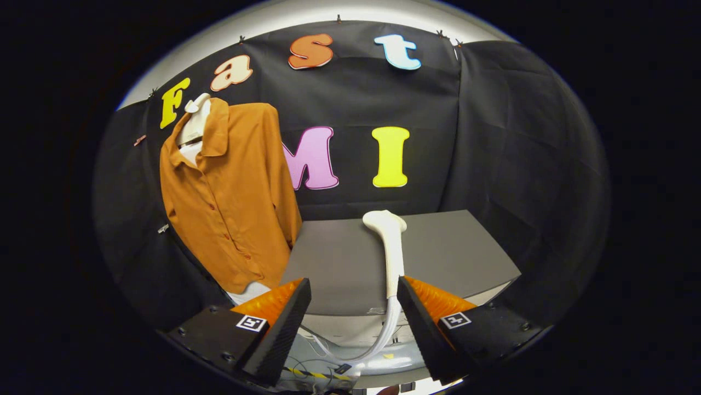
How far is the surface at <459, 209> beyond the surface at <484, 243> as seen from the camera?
47.0 centimetres.
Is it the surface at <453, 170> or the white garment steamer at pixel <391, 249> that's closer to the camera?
The white garment steamer at pixel <391, 249>.
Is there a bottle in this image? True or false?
False.
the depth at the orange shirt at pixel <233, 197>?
33.6 centimetres.
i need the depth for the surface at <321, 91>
56.8 centimetres.
